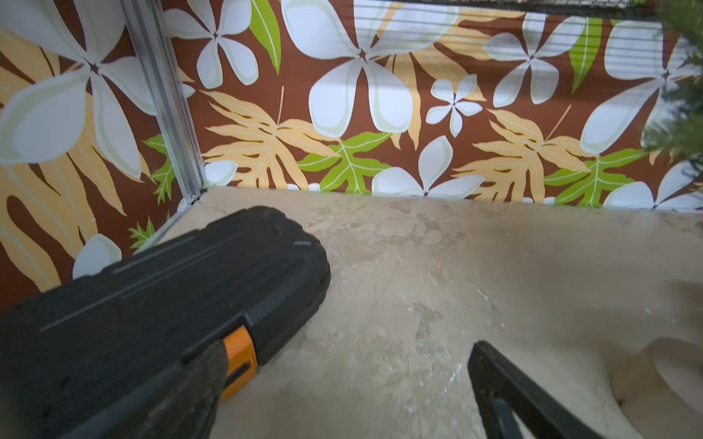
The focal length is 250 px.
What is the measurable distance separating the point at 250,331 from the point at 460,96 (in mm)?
452

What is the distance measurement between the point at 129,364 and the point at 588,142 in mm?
697

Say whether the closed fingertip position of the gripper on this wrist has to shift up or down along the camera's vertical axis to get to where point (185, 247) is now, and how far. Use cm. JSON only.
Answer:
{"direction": "up", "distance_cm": 2.4}

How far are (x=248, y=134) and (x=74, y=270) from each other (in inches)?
11.79

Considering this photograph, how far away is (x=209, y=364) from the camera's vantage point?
0.08 m

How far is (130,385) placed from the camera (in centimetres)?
14.3

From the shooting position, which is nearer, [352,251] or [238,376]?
[238,376]

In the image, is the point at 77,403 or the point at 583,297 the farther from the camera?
the point at 583,297

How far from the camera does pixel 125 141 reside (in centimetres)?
35.4

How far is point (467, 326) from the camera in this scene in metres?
0.26

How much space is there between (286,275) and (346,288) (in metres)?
0.10

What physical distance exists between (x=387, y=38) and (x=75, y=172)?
1.463ft

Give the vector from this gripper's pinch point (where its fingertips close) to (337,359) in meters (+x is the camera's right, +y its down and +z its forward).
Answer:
(-0.012, 0.072, 0.131)

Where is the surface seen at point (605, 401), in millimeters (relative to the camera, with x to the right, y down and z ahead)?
(219, 148, 211)

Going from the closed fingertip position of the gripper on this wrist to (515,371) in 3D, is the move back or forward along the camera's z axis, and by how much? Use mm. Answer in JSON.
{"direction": "back", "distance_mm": 18}

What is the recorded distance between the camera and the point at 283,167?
1.625 ft

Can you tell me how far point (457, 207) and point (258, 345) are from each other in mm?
397

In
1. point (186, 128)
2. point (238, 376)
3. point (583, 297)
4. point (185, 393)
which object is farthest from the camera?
point (186, 128)

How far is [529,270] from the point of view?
0.33 m

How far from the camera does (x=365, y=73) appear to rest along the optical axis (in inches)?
16.07

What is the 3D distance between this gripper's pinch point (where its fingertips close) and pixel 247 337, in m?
0.12

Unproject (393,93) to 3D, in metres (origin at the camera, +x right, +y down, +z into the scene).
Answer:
(0.075, -0.199, 0.424)

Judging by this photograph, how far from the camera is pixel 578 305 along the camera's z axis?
0.956 ft

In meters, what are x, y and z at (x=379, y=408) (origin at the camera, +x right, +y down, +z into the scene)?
(0.024, 0.144, 0.199)

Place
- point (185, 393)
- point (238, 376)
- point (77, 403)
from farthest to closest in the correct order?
point (238, 376) > point (77, 403) > point (185, 393)

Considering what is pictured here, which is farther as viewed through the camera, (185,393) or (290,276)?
(290,276)

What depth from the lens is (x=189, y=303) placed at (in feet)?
0.61
